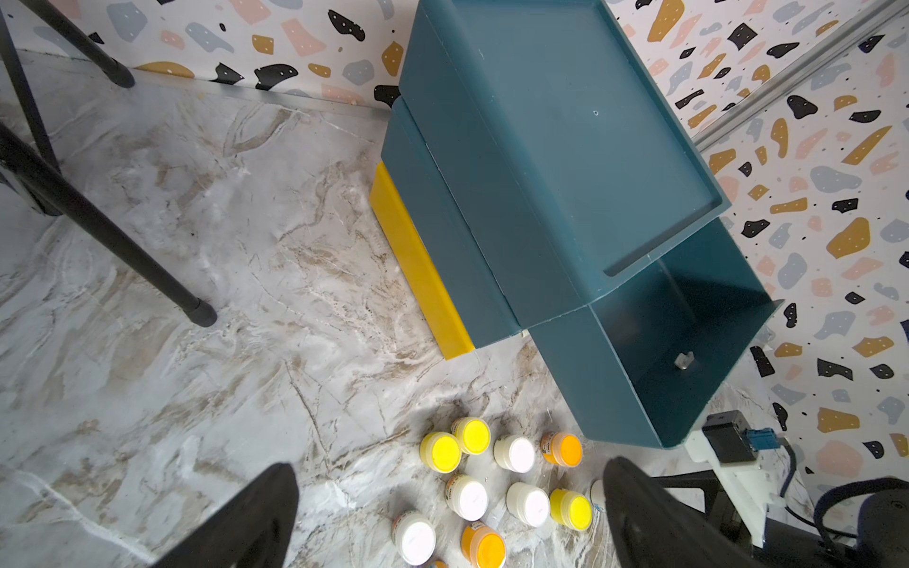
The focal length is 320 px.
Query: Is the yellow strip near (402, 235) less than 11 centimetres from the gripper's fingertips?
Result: nope
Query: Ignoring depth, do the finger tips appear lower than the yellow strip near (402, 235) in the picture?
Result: yep
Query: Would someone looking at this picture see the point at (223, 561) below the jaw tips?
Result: yep
